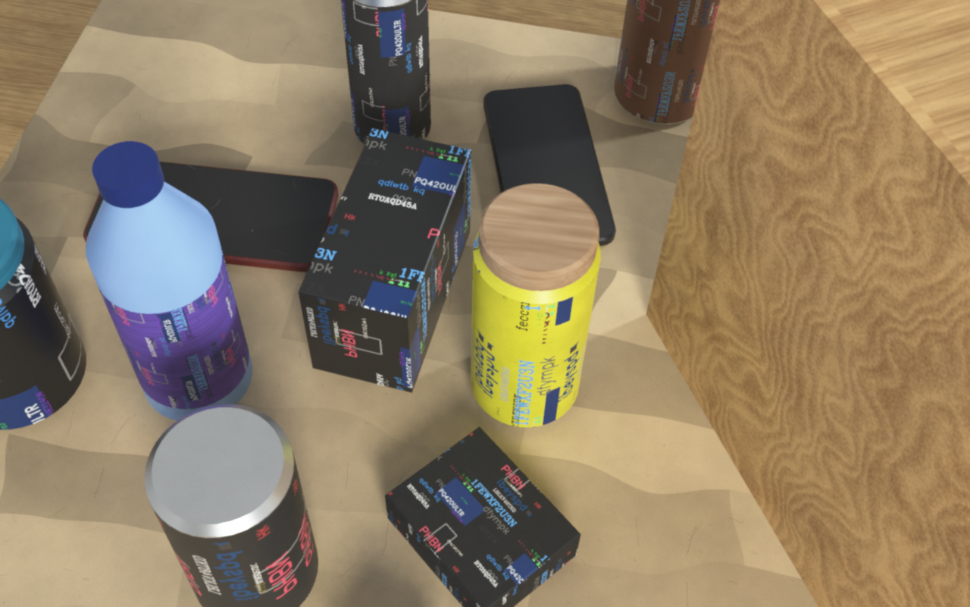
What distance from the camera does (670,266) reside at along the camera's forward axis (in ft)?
2.156

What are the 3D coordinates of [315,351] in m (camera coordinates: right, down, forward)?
(-0.098, 0.028, 0.670)

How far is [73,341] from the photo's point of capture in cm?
65.5

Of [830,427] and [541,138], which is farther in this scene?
[541,138]

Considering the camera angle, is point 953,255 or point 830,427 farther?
point 830,427

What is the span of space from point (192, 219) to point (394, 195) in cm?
13.4

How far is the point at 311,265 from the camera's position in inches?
24.90

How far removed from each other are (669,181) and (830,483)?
0.928 ft

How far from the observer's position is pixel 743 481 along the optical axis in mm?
650

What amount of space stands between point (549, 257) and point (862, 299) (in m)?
0.146

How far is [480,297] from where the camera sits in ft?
1.916

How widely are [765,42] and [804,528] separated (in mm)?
254

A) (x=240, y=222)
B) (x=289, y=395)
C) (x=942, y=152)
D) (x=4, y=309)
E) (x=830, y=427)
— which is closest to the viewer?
(x=942, y=152)

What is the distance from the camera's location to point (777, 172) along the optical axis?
1.684 ft

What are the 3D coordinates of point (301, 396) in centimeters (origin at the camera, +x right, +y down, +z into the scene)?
(-10.7, 5.4, 67.6)

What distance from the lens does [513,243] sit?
556 mm

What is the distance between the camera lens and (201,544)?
50.6 centimetres
